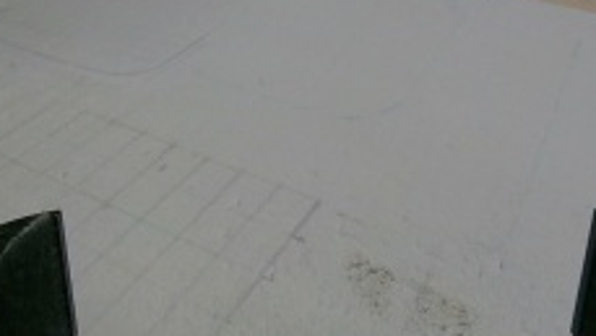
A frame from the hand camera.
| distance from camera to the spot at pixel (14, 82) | 31.2 centimetres |
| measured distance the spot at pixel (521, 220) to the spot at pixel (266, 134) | 12.1 centimetres |
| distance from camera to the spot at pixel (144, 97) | 30.3 centimetres |
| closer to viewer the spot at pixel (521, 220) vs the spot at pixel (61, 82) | the spot at pixel (521, 220) |
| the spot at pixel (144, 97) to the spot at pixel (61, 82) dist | 5.3 centimetres |
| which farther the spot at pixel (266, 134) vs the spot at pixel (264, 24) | the spot at pixel (264, 24) |
